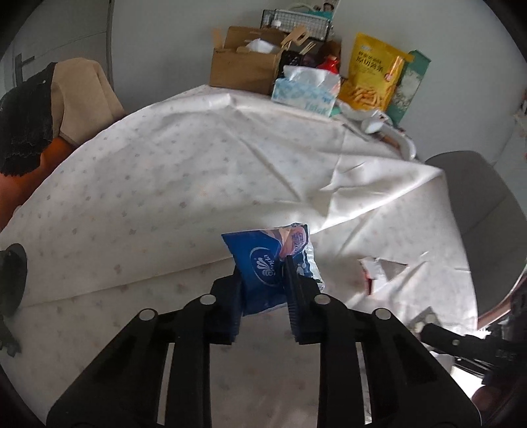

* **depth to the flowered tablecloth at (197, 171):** 226 mm
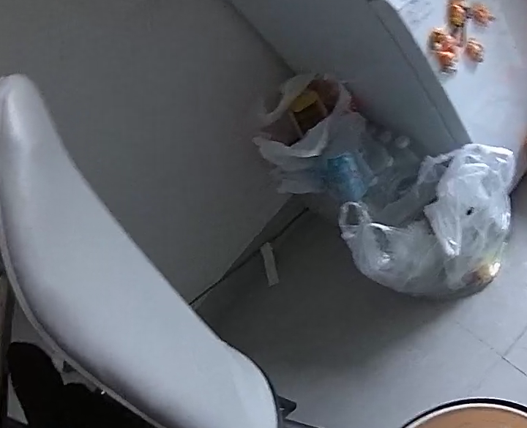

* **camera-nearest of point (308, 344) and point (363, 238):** Point (363, 238)
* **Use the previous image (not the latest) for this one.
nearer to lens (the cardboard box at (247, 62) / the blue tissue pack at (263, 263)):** The blue tissue pack
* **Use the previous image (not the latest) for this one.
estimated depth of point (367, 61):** 476 mm
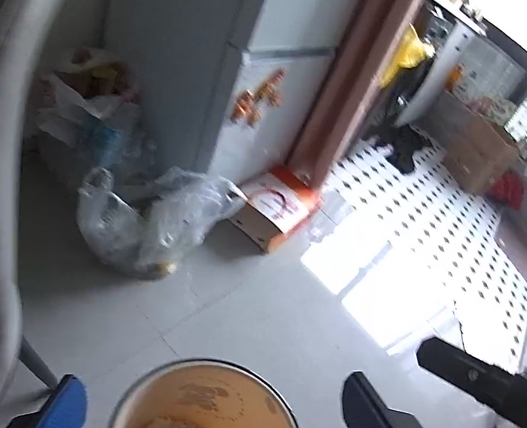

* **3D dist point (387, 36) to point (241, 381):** 994 mm
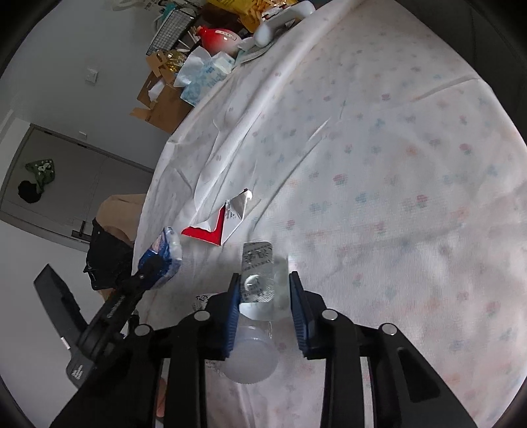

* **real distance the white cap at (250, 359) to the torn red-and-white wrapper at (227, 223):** 129 mm
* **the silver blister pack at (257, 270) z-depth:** 119 mm
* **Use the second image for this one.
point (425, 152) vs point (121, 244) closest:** Point (121, 244)
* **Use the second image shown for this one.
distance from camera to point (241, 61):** 1179 mm
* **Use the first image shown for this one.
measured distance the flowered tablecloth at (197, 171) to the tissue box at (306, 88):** 326 mm
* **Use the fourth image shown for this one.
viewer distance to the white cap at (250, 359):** 85 mm
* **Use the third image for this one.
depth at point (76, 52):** 931 mm
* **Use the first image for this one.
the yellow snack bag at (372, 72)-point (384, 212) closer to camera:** Point (384, 212)
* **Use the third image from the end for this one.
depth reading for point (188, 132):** 1192 mm
